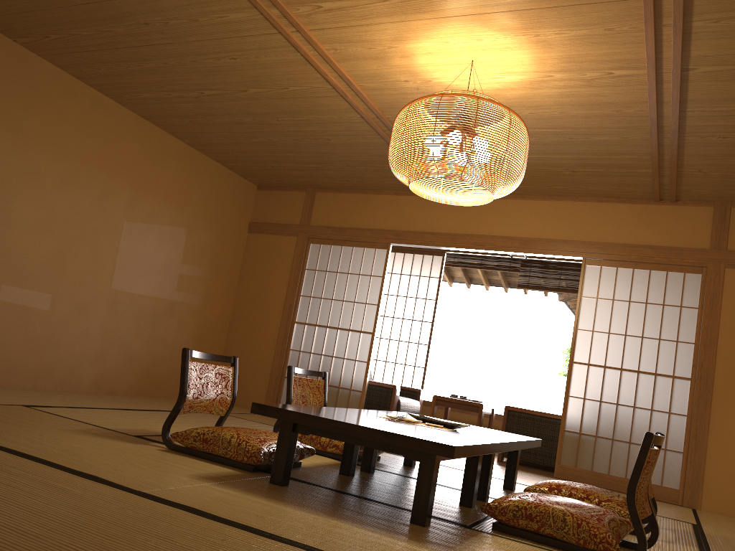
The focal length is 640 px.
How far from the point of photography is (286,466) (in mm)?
2957

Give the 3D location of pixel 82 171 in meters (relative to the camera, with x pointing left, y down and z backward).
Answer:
(2.35, -0.97, -5.26)

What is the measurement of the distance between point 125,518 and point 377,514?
3.63 feet

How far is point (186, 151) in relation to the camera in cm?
631

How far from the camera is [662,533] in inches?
139

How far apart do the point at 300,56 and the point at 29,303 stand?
2855mm

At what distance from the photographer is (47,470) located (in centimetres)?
244

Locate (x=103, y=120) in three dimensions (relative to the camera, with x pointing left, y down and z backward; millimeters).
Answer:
(2238, -1426, -5399)

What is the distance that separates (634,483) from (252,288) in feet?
17.1

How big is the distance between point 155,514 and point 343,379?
7.40 meters

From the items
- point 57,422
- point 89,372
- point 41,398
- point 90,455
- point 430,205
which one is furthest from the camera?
point 430,205

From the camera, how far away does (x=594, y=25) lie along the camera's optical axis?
3.22 meters

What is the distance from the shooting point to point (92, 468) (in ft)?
8.60

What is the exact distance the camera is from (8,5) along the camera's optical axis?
411 cm

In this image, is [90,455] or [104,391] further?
[104,391]

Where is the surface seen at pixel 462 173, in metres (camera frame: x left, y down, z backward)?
(-0.51, -0.62, -3.41)

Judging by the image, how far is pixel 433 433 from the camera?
3.00 m

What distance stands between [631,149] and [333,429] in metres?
3.20

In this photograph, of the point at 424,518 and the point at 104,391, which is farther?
the point at 104,391

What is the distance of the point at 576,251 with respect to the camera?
5710 millimetres

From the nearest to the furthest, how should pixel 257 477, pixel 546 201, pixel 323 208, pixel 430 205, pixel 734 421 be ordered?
pixel 257 477 → pixel 734 421 → pixel 546 201 → pixel 430 205 → pixel 323 208

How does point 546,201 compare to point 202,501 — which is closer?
point 202,501

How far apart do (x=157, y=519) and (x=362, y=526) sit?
780 mm
